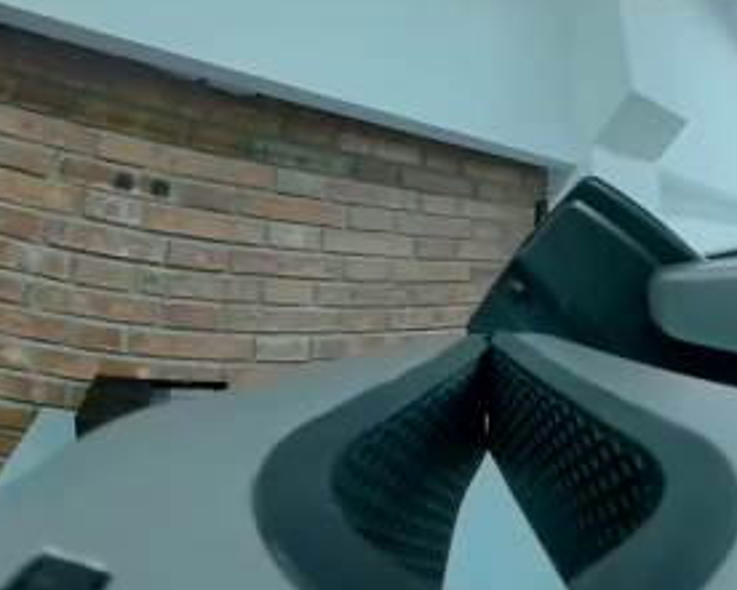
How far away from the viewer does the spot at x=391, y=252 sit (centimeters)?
96.3 cm
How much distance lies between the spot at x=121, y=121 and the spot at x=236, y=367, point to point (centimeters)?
50.9 cm
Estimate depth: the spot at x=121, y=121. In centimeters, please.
70.4 cm
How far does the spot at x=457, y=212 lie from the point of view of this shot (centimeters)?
102.8 cm
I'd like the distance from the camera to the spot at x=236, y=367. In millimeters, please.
856 mm
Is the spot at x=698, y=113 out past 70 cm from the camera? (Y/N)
Y
